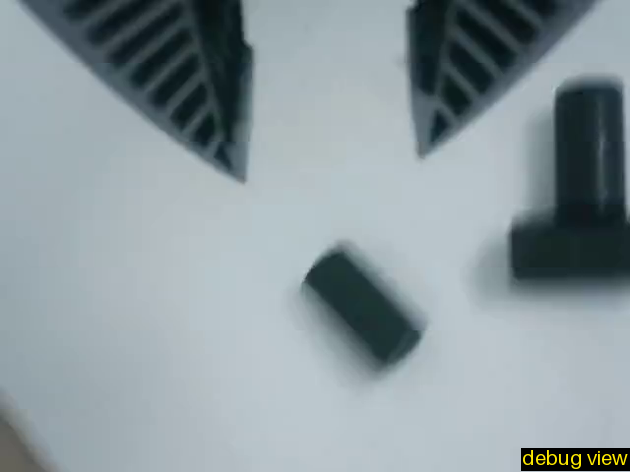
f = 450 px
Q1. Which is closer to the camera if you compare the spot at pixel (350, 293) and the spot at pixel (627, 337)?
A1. spot at pixel (350, 293)

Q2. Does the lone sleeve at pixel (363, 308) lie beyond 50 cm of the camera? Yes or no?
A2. No.

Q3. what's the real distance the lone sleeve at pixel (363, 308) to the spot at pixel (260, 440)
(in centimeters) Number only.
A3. 11.3

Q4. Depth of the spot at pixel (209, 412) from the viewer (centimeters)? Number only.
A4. 27.8

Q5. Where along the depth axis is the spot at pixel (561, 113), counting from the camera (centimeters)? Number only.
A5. 25.5

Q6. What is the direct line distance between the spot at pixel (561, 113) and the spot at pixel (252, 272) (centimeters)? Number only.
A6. 20.0

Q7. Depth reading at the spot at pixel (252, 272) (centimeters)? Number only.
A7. 27.0

